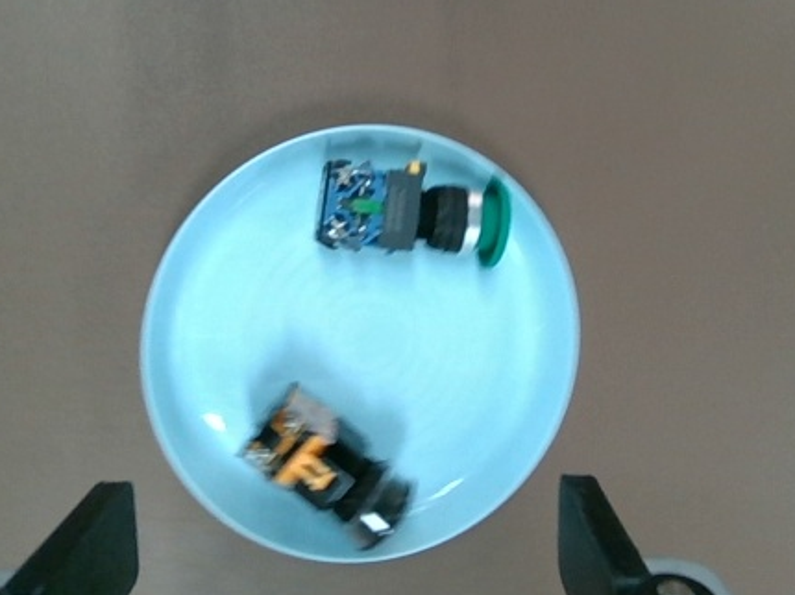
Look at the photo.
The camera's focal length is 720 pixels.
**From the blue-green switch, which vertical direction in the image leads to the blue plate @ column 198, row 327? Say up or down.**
down

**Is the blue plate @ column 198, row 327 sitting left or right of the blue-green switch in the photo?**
left

